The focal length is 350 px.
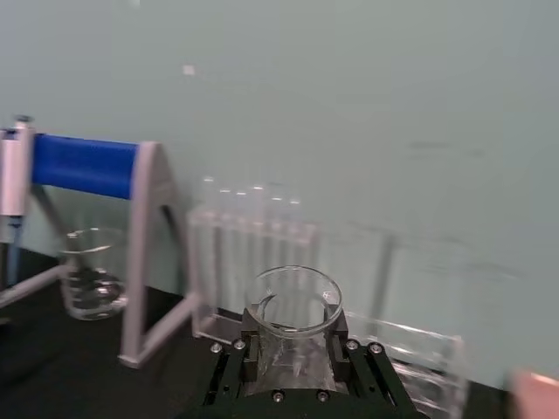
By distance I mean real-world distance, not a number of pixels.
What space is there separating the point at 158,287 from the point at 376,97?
1.558ft

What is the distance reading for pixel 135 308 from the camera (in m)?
0.422

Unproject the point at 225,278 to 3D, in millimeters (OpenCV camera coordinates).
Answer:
(-80, 107, 537)

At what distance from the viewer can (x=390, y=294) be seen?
436mm

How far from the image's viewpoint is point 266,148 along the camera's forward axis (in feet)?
1.463

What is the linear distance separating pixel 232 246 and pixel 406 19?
35.9 centimetres

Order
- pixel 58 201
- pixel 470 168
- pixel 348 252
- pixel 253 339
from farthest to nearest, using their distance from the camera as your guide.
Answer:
1. pixel 58 201
2. pixel 348 252
3. pixel 470 168
4. pixel 253 339

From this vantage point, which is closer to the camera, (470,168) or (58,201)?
(470,168)

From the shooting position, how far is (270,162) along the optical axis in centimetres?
44.9

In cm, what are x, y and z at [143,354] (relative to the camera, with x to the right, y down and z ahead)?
(-17.1, 18.6, 43.7)

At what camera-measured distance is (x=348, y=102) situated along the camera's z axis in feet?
1.272

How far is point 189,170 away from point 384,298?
325 mm

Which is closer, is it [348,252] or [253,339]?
[253,339]

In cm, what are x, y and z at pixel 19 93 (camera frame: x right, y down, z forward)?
(-45.5, -20.5, 60.1)

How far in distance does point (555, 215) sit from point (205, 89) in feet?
1.391

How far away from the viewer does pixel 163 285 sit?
603mm

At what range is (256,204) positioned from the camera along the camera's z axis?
1.358 ft

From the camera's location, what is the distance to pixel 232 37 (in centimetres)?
41.9

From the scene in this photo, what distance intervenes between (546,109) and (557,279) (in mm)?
177

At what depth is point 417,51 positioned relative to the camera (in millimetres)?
346

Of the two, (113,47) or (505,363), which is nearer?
(505,363)

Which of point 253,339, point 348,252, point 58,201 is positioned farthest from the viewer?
point 58,201

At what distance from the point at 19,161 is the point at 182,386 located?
369 mm
